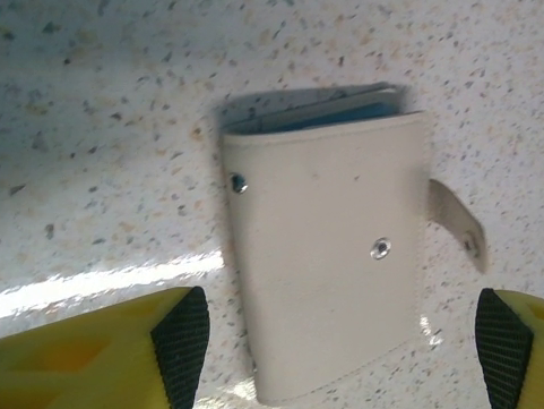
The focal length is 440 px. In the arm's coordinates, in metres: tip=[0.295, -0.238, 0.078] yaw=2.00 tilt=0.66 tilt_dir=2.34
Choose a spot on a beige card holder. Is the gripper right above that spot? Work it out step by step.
Beige card holder: at (331, 203)
Where the gripper would land: (228, 213)
Offset right in the picture ≈ 0.035 m
Offset up in the picture ≈ -0.001 m
Picture right, in the arm's axes = (cos(yaw), sin(yaw)) = (cos(2.00), sin(2.00)) = (-0.416, 0.909)
Picture up, in the arm's axes = (-sin(yaw), cos(yaw)) = (-0.909, -0.416)
Move = offset right × picture right + offset up × picture up = 0.035 × (-0.416, 0.909) + (-0.001) × (-0.909, -0.416) = (-0.014, 0.032) m
New position = tip + move = (0.295, -0.238) + (-0.014, 0.032) = (0.281, -0.206) m
Distance to move = √((-0.014)² + 0.032²) = 0.035 m
Lined up (within 0.02 m)? 0.035 ≥ 0.02, so no
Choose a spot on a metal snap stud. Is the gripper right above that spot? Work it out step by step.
Metal snap stud: at (382, 246)
Where the gripper would land: (228, 213)
Offset right in the picture ≈ 0.060 m
Offset up in the picture ≈ -0.027 m
Picture right, in the arm's axes = (cos(yaw), sin(yaw)) = (cos(2.00), sin(2.00)) = (-0.416, 0.909)
Picture up, in the arm's axes = (-sin(yaw), cos(yaw)) = (-0.909, -0.416)
Move = offset right × picture right + offset up × picture up = 0.060 × (-0.416, 0.909) + (-0.027) × (-0.909, -0.416) = (0.000, 0.066) m
New position = tip + move = (0.295, -0.238) + (0.000, 0.066) = (0.295, -0.172) m
Distance to move = √(0.000² + 0.066²) = 0.066 m
Lined up (within 0.02 m)? 0.066 ≥ 0.02, so no
